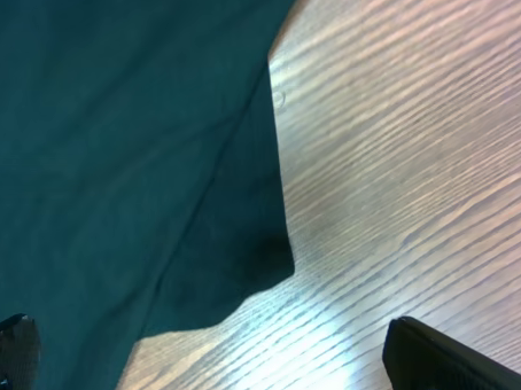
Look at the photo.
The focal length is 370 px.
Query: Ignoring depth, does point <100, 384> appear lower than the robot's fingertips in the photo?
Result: Yes.
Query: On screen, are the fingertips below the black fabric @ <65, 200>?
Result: Yes.
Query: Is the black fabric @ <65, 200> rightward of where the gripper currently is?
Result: No
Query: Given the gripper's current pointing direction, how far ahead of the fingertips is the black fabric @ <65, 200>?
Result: Roughly 20.7 centimetres.
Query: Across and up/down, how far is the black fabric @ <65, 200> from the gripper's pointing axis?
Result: 12.1 centimetres to the left, 5.7 centimetres down.
